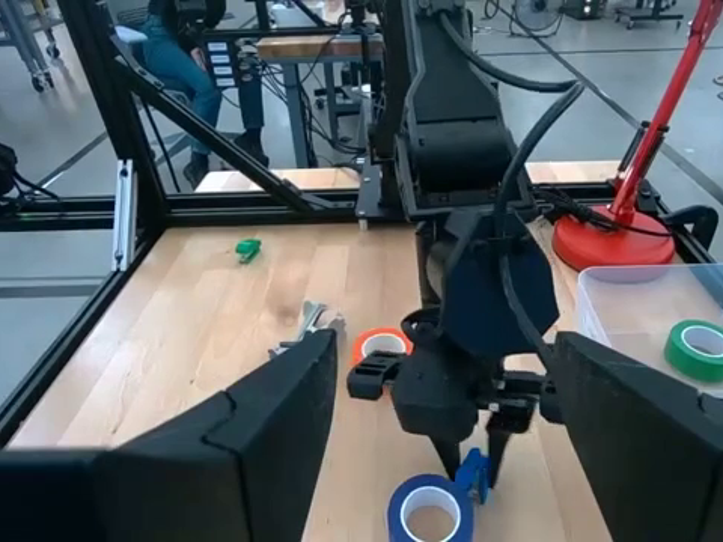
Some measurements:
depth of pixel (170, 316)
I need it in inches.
around 23.0in
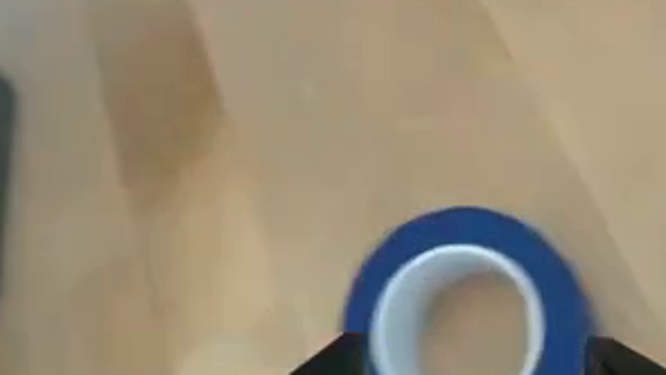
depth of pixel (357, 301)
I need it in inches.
around 7.3in
